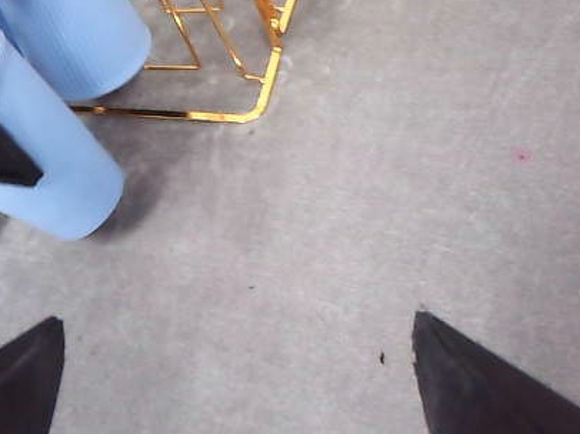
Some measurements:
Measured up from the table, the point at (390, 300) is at 0 mm.
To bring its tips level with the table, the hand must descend 206 mm.
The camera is 321 mm above the table.
